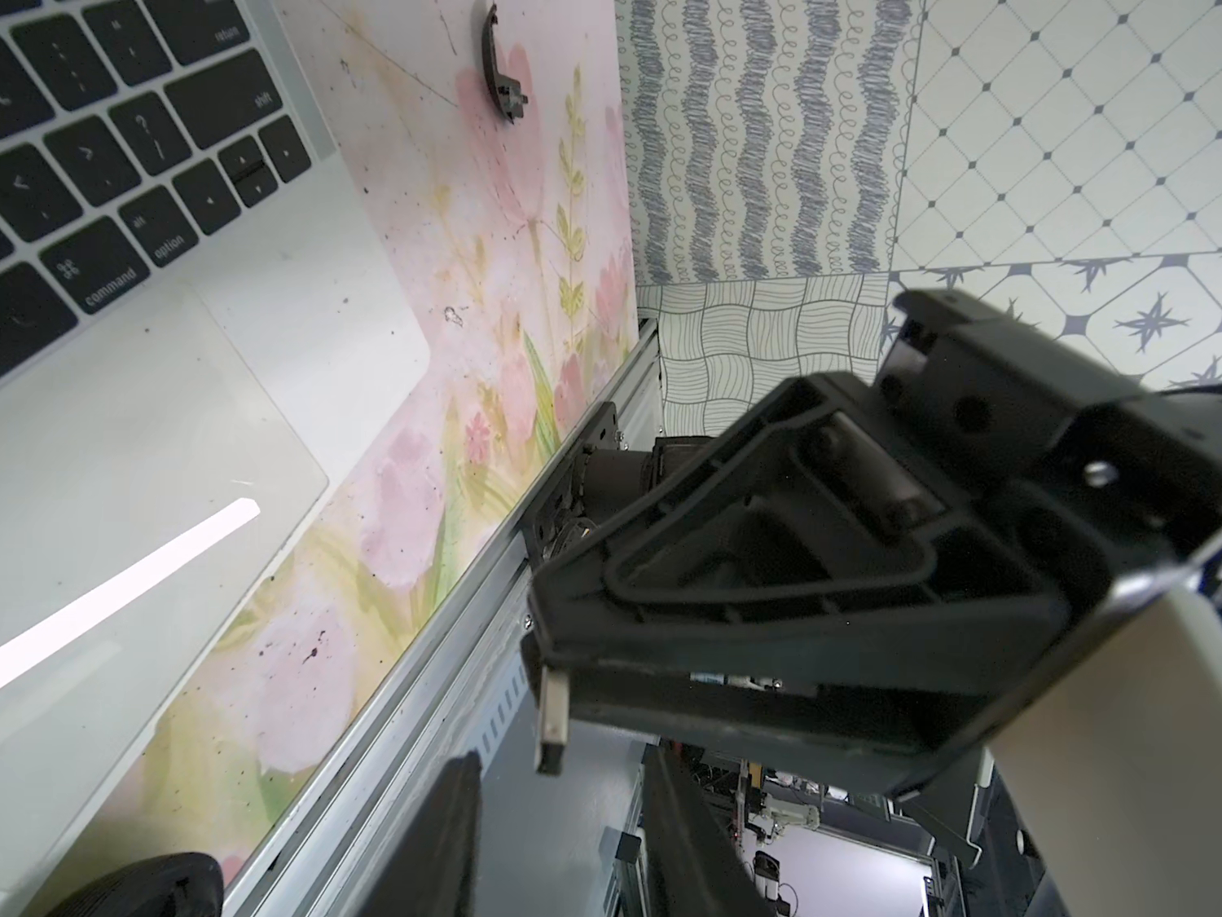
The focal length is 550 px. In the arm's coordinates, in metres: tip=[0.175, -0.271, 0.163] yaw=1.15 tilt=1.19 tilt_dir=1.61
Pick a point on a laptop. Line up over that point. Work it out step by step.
Laptop: pixel (108, 344)
Going straight down, the gripper lands at: (85, 657)
Gap right in the picture ≈ 0.001 m
Gap up in the picture ≈ 0.083 m
Picture right, in the arm's axes = (cos(yaw), sin(yaw)) = (cos(1.15), sin(1.15)) = (0.408, 0.913)
Picture up, in the arm's axes = (-sin(yaw), cos(yaw)) = (-0.913, 0.408)
Move = gap right × picture right + gap up × picture up = 0.001 × (0.408, 0.913) + 0.083 × (-0.913, 0.408) = (-0.075, 0.035) m
Target = tip + move = (0.175, -0.271) + (-0.075, 0.035) = (0.100, -0.236) m
Length of the move = √((-0.075)² + 0.035²) = 0.083 m
Lined up before the move (within 0.02 m)? 0.083 ≥ 0.02, so no
